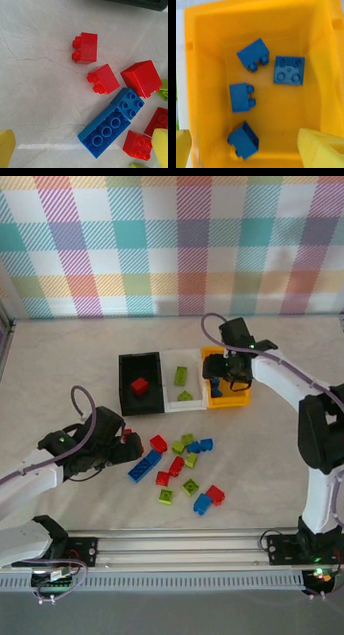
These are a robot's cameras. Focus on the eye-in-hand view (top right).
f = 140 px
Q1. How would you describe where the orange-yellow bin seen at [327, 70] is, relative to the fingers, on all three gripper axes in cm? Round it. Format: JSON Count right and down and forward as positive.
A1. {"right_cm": 6, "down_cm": -4, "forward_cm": 3}

